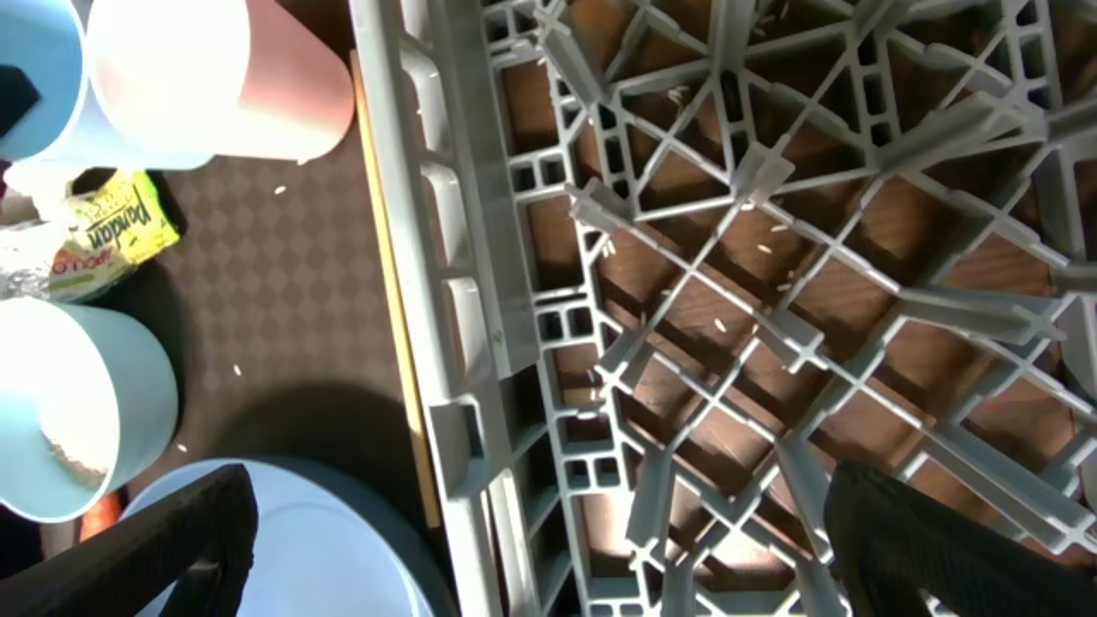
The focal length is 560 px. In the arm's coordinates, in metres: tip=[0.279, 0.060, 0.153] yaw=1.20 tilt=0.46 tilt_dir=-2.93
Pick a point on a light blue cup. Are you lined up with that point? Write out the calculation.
Light blue cup: at (86, 391)
Spot straight below the gripper: (638, 368)
Gap right in the image: about -0.322 m
Gap up in the image: about -0.028 m
Image right, in the arm's axes = (cos(yaw), sin(yaw)) = (cos(1.20), sin(1.20)) = (0.362, 0.932)
Image up, in the arm's axes = (-sin(yaw), cos(yaw)) = (-0.932, 0.362)
Move = gap right * image right + gap up * image up = -0.322 * (0.362, 0.932) + (-0.028) * (-0.932, 0.362) = (-0.090, -0.310) m
Target = tip + move = (0.279, 0.060) + (-0.090, -0.310) = (0.189, -0.250) m
Length of the move = sqrt((-0.090)^2 + (-0.310)^2) = 0.323 m
Lined up (within 0.02 m)? 0.323 >= 0.02, so no
